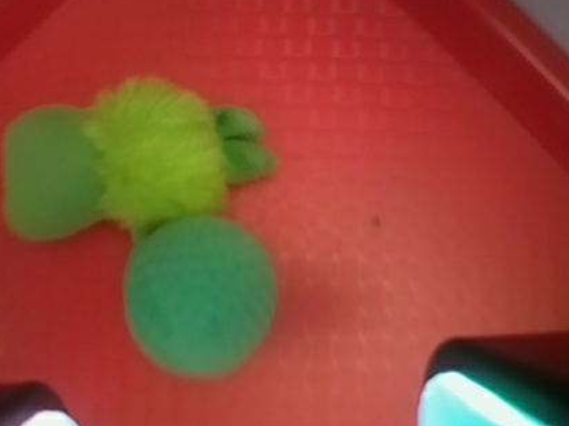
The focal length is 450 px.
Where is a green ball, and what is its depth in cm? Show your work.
Position in the image: (199, 277)
Endpoints: (200, 217), (200, 376)
Span in the image = 376 - 217 = 159 px
Real span ≈ 3.8 cm
Distance = focal length * real span / span in the image = 450 * 3.8 / 159 = 10.8 cm
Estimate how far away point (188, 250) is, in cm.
10.8
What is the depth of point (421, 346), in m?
0.140
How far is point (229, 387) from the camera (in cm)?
13.8
